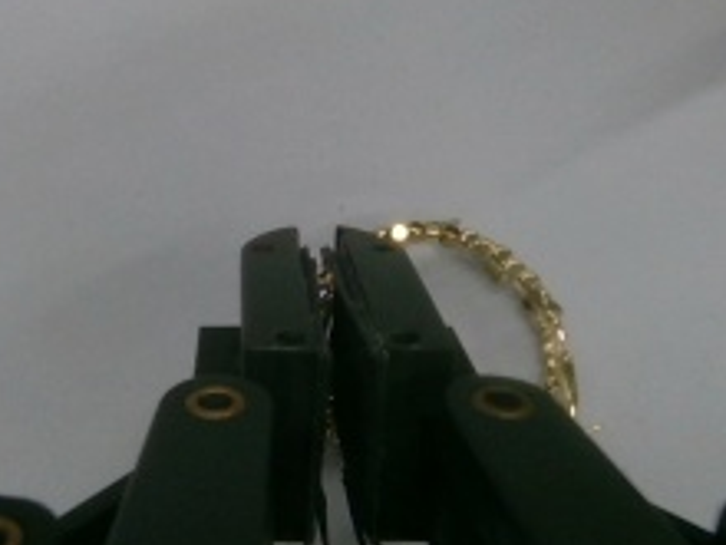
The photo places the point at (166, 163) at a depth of 13.8 cm.
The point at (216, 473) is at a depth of 6.2 cm.
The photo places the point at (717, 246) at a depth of 14.3 cm.
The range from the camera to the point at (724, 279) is 14.0 cm.
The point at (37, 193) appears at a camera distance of 13.3 cm.
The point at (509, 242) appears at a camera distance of 13.9 cm.
